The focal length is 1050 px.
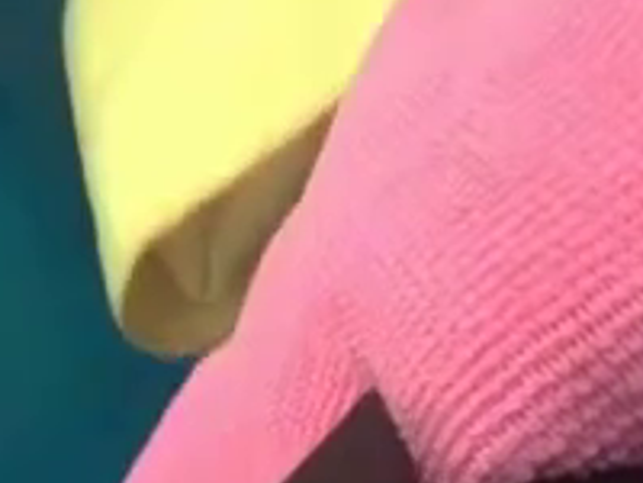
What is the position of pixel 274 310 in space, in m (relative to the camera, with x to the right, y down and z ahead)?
(-0.005, 0.007, 0.114)

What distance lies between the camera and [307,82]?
173mm

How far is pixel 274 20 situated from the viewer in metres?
0.183

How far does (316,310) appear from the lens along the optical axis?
10.5 cm

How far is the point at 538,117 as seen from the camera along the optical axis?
0.094 metres

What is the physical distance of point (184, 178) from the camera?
0.190 metres

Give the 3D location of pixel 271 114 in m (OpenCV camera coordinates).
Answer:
(-0.008, -0.021, 0.178)

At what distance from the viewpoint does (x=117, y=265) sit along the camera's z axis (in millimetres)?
203

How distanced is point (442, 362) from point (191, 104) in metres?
0.115

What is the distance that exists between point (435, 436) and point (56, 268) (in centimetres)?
15.5

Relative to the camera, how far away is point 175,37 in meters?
0.202

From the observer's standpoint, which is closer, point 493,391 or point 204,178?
point 493,391

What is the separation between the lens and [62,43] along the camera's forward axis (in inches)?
10.55

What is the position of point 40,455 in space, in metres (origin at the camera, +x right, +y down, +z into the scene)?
(-0.052, 0.039, 0.193)

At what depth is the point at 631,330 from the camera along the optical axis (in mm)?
84

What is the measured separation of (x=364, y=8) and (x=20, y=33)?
0.438 ft

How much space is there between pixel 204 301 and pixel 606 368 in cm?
13.3

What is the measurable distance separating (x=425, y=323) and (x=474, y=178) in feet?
0.046
